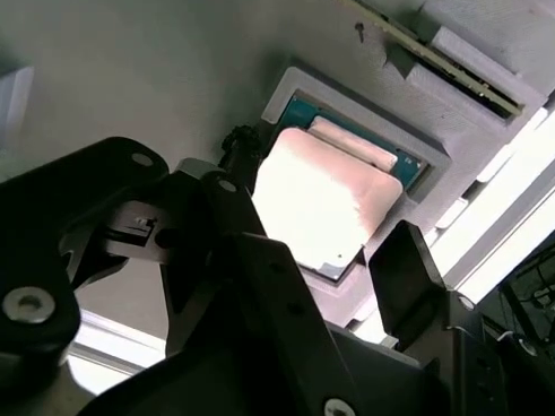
lens-to-small square silvery-white cpu at pixel x=324, y=191 distance	14 centimetres
distance camera to the grey plastic holder block at pixel x=292, y=81	13 centimetres
which farther the surface at x=545, y=291 vs the surface at x=116, y=41	the surface at x=545, y=291
the surface at x=280, y=44 depth estimate	13 centimetres
